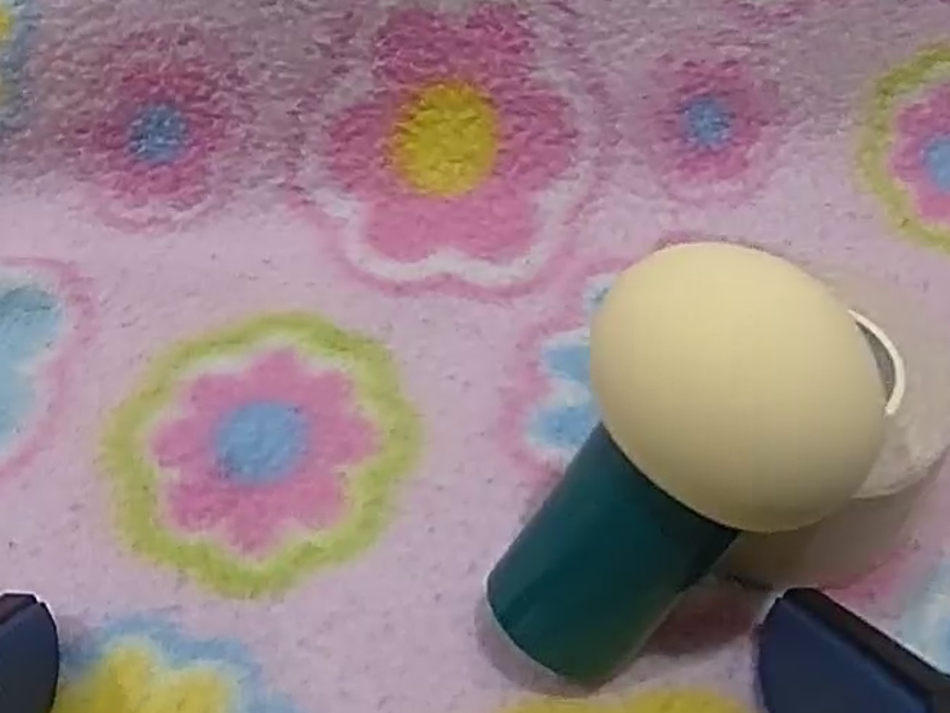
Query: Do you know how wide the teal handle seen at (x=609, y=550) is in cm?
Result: Approximately 2.2 cm.
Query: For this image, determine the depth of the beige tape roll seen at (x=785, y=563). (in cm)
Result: Approximately 14.8 cm.
